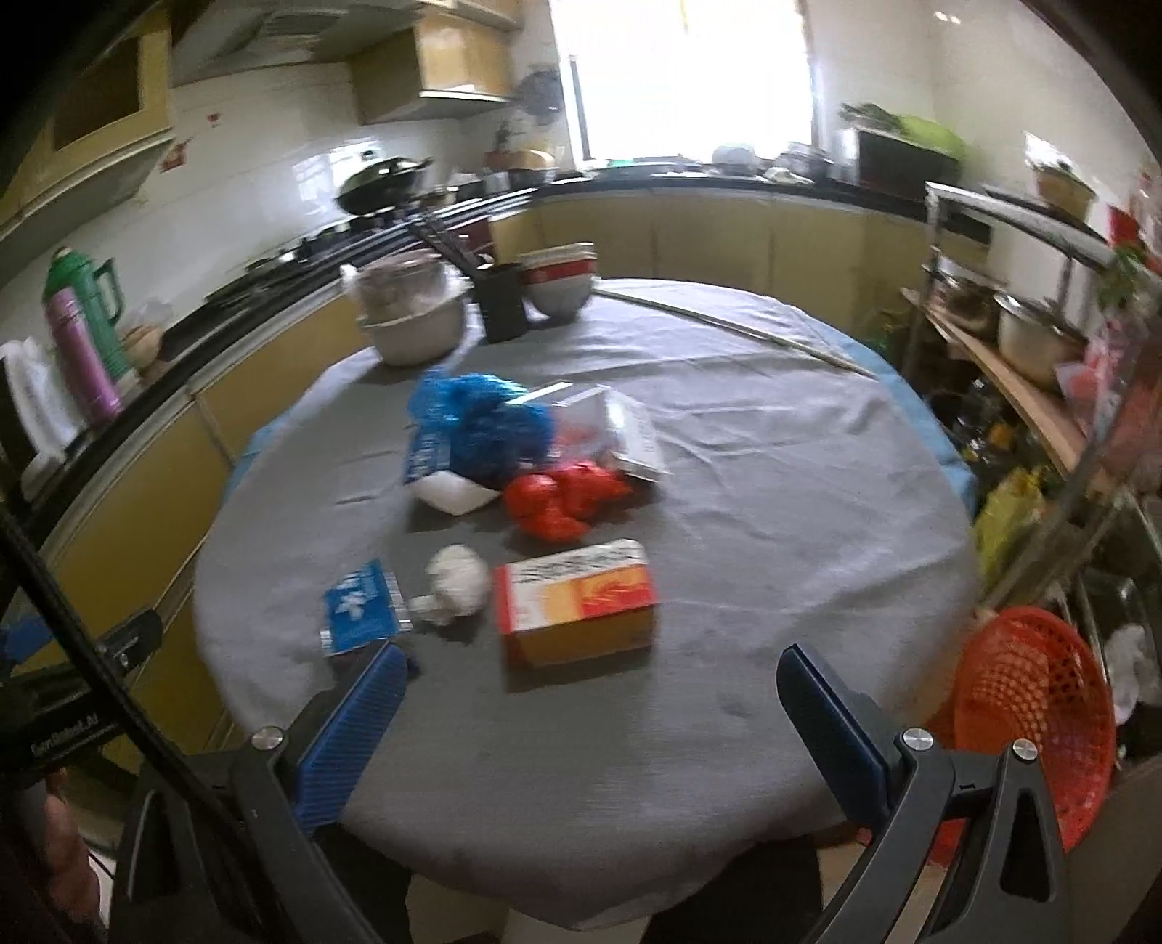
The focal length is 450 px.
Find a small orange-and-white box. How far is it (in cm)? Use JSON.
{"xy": [587, 601], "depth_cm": 22.7}
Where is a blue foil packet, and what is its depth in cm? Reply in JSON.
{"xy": [364, 604], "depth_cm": 24.9}
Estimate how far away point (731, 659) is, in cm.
23.9
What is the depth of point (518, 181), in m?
1.507
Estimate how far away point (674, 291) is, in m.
0.688
